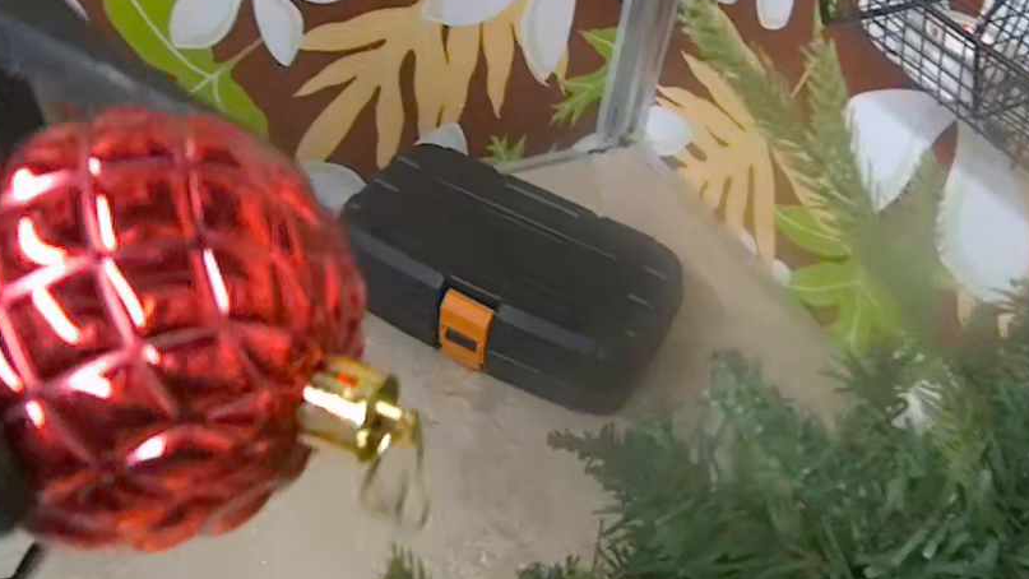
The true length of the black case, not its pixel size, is 24.3 centimeters.
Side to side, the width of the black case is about 14.2 centimeters.
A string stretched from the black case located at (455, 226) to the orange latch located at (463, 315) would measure 7.2 centimeters.
